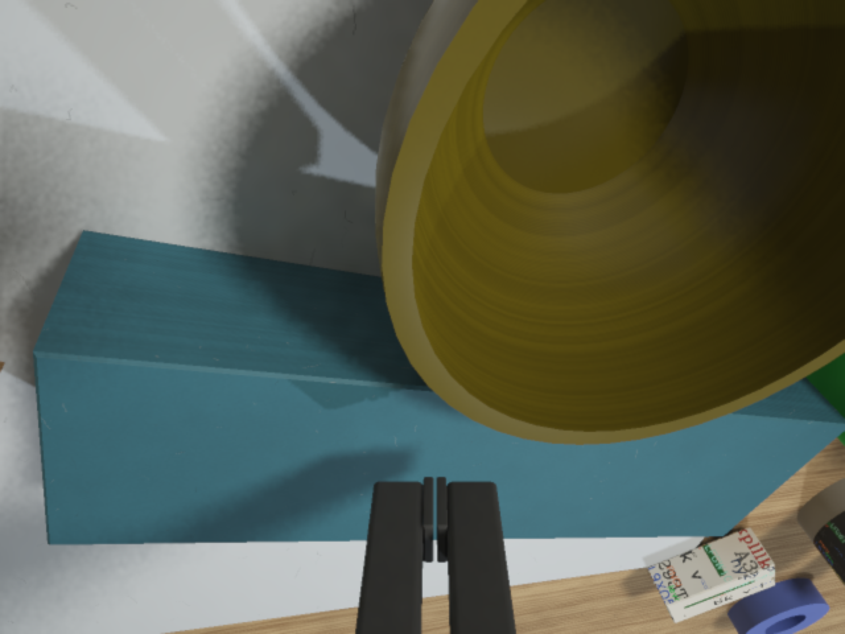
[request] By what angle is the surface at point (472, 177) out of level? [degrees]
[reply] 43 degrees
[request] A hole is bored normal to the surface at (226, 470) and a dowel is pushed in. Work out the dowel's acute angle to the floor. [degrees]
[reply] 90 degrees
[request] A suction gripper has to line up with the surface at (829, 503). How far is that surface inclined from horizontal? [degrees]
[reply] 90 degrees
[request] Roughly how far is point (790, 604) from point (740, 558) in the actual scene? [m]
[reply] 0.133 m
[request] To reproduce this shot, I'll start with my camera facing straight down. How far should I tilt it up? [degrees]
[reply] 43 degrees
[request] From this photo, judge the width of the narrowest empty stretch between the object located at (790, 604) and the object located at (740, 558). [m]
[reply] 0.095 m
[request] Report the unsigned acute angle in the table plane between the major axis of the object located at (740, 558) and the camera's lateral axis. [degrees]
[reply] 25 degrees
